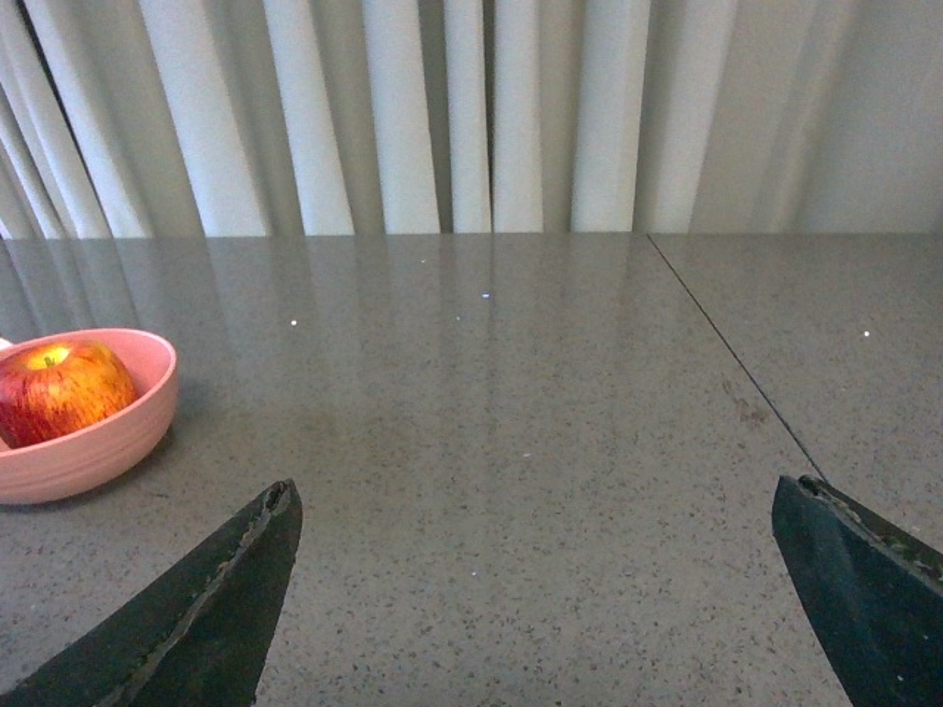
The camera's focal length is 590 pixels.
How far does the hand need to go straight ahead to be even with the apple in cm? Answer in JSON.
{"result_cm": 19.5}
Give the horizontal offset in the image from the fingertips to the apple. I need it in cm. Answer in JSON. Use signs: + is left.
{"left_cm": 23.6}
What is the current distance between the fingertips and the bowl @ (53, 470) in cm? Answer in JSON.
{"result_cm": 29.8}
